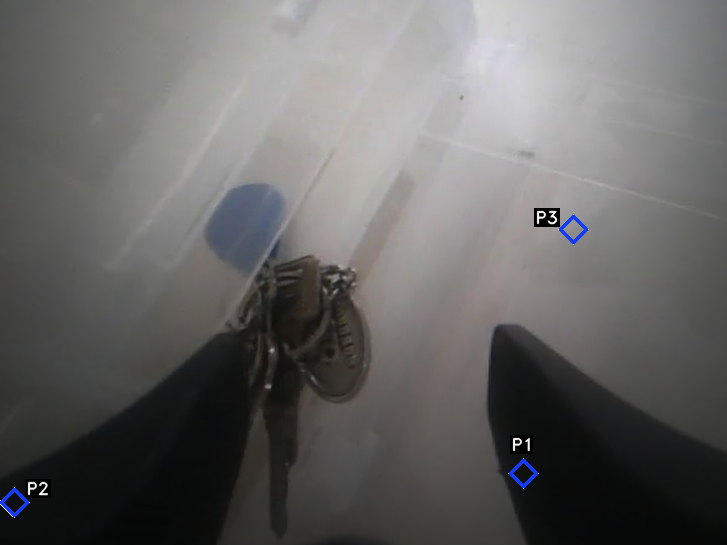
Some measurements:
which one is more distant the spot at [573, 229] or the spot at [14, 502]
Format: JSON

{"answer": "spot at [573, 229]"}

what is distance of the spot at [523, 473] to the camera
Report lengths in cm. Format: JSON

{"answer_cm": 10.1}

